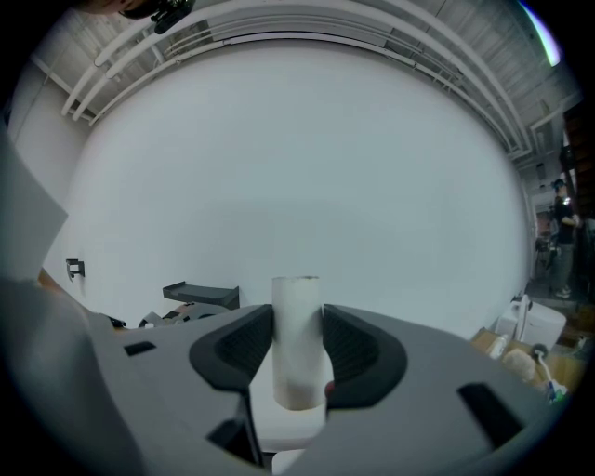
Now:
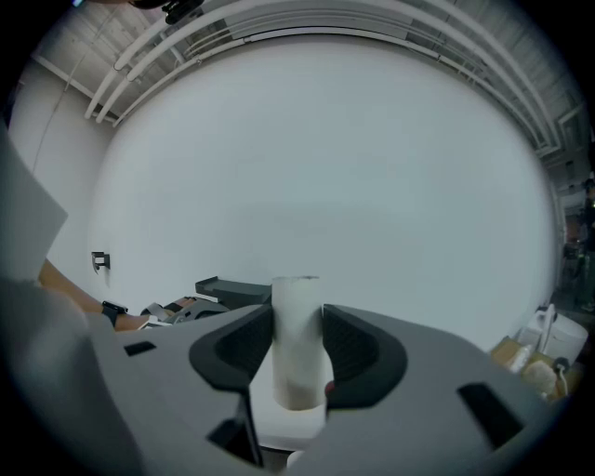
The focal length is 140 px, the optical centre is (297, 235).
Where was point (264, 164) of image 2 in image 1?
[228, 170]
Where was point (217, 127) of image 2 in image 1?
[186, 133]
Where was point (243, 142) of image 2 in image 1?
[209, 148]
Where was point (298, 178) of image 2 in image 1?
[260, 184]
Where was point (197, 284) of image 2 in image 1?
[164, 288]
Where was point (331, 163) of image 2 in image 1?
[292, 168]
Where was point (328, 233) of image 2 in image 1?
[288, 237]
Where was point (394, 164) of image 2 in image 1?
[355, 168]
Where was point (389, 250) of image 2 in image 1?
[348, 251]
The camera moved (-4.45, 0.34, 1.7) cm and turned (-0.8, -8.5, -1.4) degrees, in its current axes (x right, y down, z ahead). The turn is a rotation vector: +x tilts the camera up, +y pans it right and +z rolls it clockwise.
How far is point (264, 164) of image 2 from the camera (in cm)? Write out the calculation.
Same point in image 1: (228, 170)
Lens distortion: too large to triangulate
Depth ≈ 35.6 cm
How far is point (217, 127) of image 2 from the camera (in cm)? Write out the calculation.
Same point in image 1: (186, 133)
Lens distortion: too large to triangulate
Depth ≈ 39.1 cm
